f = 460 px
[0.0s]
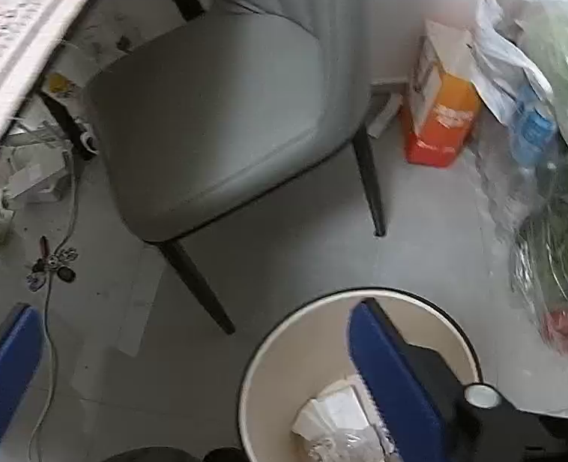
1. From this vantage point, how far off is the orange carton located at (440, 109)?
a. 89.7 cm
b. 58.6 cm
a. 89.7 cm
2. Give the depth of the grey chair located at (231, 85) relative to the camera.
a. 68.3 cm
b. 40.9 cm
a. 68.3 cm
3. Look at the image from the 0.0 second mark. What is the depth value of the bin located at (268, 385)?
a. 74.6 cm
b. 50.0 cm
b. 50.0 cm
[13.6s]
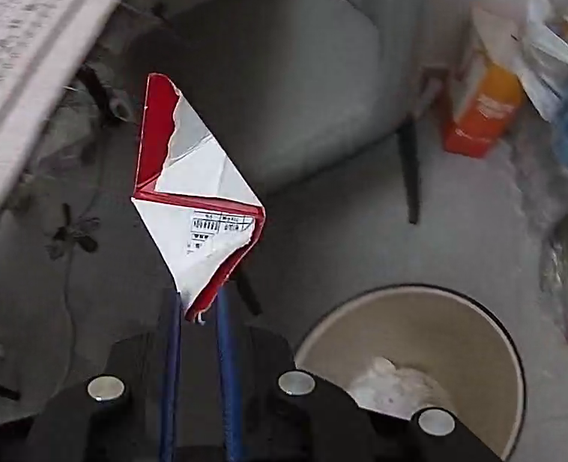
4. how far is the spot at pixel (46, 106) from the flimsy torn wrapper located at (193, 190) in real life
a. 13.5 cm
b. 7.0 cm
a. 13.5 cm
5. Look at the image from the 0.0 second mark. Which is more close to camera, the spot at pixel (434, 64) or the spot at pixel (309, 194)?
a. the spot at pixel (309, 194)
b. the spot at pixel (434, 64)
b. the spot at pixel (434, 64)
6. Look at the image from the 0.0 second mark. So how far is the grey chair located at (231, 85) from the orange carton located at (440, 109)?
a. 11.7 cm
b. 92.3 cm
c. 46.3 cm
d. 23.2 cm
c. 46.3 cm
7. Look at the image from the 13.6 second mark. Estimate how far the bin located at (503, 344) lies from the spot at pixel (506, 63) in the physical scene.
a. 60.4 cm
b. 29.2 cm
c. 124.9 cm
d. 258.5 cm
a. 60.4 cm
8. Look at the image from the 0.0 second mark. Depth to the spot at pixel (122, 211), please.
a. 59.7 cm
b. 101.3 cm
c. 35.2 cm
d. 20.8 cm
a. 59.7 cm
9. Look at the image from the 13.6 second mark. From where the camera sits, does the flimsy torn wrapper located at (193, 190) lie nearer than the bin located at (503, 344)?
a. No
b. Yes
b. Yes
